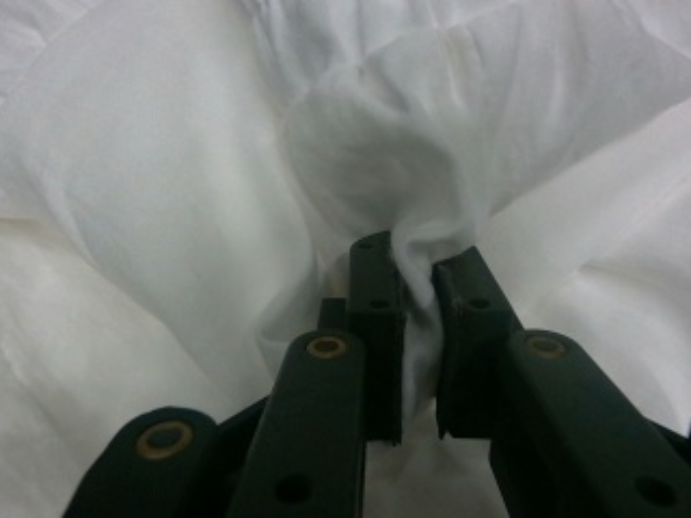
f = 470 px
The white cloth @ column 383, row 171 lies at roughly 11.4 cm from the camera.
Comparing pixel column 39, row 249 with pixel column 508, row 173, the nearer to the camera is pixel column 508, row 173.
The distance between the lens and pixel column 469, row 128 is 12.0 cm.
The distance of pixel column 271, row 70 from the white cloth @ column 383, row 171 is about 5.2 cm.
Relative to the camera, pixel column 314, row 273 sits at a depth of 12.0 cm.
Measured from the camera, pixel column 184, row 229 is 13.2 cm away.
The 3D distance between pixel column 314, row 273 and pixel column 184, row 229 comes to 4.0 cm.
